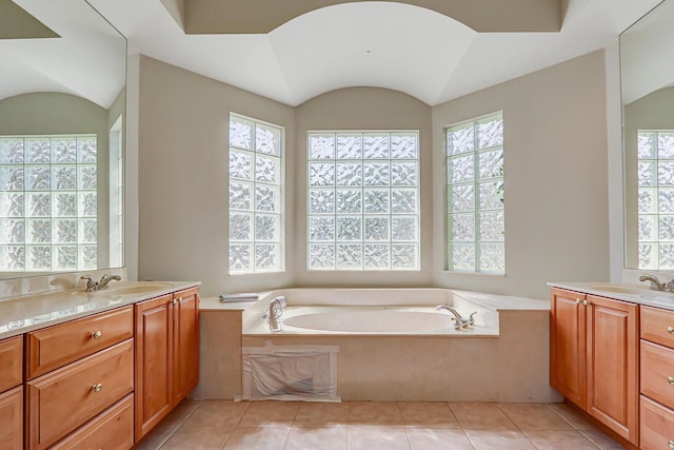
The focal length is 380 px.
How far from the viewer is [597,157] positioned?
2715 mm

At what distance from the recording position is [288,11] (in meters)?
2.53

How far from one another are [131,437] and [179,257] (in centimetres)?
140

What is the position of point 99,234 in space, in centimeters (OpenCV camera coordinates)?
(-141, 6, 224)

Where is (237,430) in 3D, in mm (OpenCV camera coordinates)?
(-563, 1162, 2141)

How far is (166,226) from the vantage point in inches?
113

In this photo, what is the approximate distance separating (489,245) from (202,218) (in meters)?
2.48

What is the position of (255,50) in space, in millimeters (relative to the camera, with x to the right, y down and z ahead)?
(-593, -1270, 2748)

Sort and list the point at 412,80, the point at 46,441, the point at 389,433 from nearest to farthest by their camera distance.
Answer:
the point at 46,441 → the point at 389,433 → the point at 412,80

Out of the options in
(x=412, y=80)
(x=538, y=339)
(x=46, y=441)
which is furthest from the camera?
(x=412, y=80)

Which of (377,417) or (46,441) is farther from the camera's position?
(377,417)

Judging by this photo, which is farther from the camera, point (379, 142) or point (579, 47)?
point (379, 142)

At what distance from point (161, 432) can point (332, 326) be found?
59.1 inches

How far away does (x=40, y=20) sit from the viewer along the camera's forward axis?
187cm

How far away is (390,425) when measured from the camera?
2201 millimetres

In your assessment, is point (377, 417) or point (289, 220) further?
point (289, 220)

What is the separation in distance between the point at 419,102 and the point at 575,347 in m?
2.56

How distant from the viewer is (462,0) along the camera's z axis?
251 centimetres

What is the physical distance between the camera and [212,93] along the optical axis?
124 inches

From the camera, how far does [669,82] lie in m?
2.11

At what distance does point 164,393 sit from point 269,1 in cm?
252

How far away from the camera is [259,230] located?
11.6ft

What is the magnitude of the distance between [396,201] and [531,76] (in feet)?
5.15
